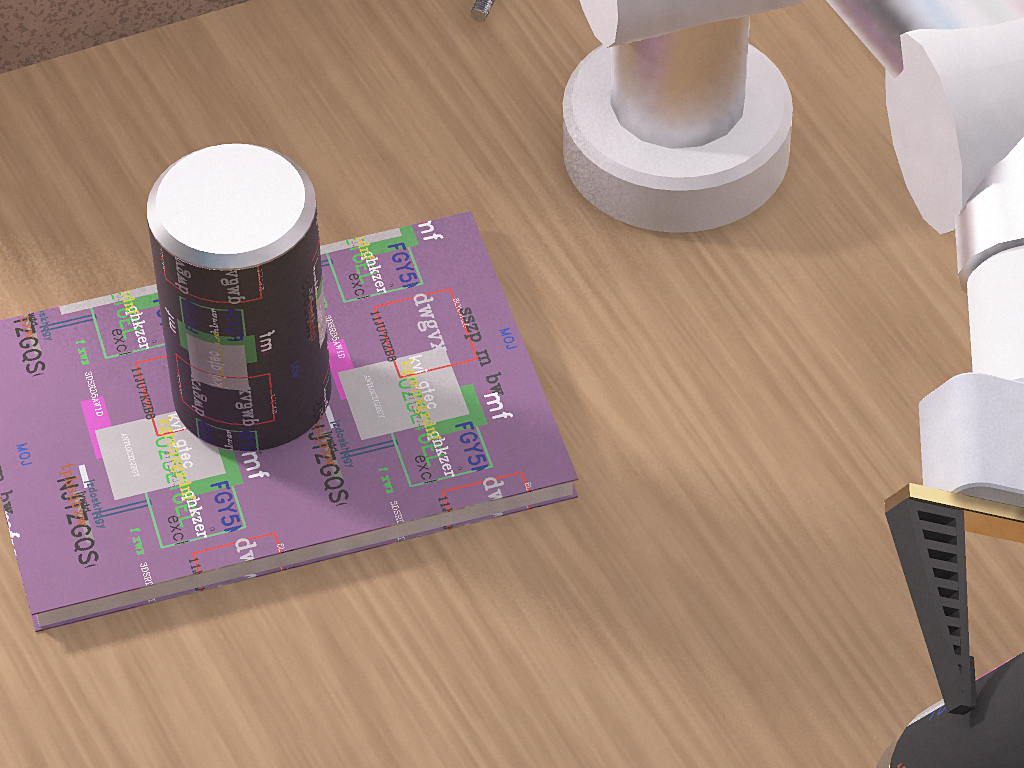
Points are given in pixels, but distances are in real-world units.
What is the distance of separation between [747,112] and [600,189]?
73 mm

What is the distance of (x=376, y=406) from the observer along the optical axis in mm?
1394

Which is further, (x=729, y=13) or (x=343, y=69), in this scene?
(x=343, y=69)

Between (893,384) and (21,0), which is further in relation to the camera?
(21,0)

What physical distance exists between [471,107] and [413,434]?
20.1 centimetres

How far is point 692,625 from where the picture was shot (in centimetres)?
133.8

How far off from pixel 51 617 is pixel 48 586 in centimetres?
1.2

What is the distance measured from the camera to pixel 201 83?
153.2 centimetres

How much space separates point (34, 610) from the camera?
4.365ft

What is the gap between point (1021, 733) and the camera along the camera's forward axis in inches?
43.47

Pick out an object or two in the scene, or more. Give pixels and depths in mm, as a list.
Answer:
- can (241, 296): 1299 mm

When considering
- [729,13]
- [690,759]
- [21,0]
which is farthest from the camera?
[21,0]

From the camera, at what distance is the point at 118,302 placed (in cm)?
143.2

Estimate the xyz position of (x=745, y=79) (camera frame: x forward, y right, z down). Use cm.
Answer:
(145.9, 10.2, -13.2)

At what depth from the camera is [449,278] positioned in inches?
56.64

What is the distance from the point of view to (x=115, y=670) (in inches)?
52.25

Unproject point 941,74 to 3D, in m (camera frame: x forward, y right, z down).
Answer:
(1.219, 0.156, -0.112)

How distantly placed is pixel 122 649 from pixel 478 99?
33.3 centimetres
